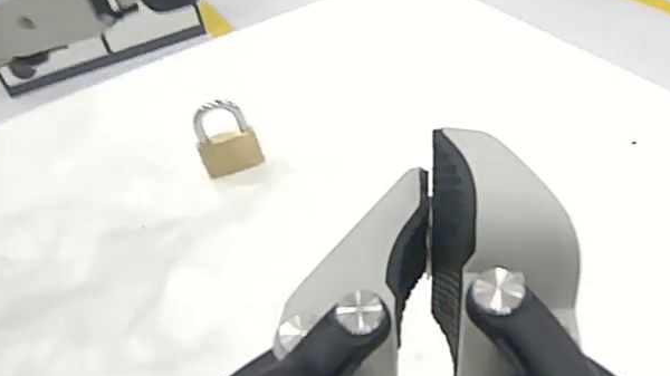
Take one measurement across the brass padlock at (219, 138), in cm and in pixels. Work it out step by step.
Physical span ≈ 4.2 cm
Endpoints: (198, 146), (251, 128)
Span in the image = √((251 − 198)² + (146 − 128)²) = 56 px
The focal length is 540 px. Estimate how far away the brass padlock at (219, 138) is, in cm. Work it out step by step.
Depth = focal length × physical span ÷ span in the image = 540 × 4.2 ÷ 56 = 40.5 cm
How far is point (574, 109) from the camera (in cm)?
42.9
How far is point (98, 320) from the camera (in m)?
0.326
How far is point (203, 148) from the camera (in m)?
0.406
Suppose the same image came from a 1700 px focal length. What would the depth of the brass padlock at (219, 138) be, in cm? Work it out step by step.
Depth = focal length × physical span ÷ span in the image = 1700 × 4.2 ÷ 56 = 127.5 cm
